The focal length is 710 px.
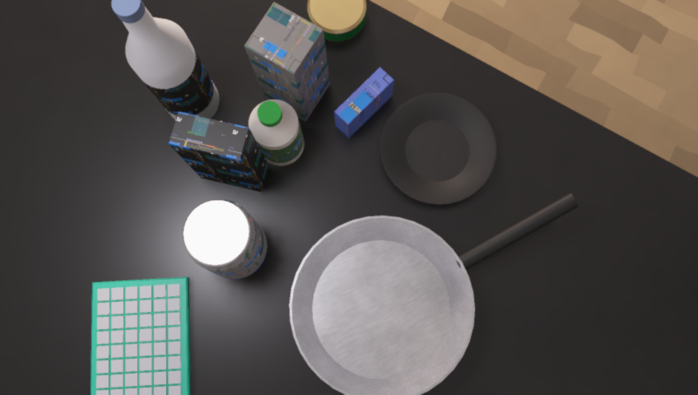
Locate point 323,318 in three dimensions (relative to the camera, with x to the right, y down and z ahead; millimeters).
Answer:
(-35, 164, 964)

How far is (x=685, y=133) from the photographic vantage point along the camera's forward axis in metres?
1.70

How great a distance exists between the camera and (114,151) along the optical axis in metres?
1.02

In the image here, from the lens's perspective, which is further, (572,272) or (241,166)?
(572,272)

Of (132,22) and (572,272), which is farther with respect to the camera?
(572,272)

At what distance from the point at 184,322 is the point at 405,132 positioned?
400 millimetres

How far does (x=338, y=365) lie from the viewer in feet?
3.11

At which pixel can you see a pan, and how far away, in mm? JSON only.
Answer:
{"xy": [392, 302], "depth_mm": 966}

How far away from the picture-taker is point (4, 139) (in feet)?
3.37

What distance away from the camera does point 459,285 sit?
945 mm

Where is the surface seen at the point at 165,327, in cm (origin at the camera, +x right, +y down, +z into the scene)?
(-24.4, 17.4, 95.2)

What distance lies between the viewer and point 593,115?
1.71m

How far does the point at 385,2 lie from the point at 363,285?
101.3 cm

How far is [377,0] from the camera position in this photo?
1.78 metres

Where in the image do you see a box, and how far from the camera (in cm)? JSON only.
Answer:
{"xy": [219, 151], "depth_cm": 83.5}

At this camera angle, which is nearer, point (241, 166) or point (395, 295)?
point (241, 166)

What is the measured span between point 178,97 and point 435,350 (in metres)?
0.47

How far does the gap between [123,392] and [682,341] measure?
2.442 feet

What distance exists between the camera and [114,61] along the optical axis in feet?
3.44

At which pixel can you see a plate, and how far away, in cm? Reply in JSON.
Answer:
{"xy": [438, 148], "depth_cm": 100.9}

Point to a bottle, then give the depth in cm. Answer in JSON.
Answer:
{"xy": [276, 132], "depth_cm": 90.2}
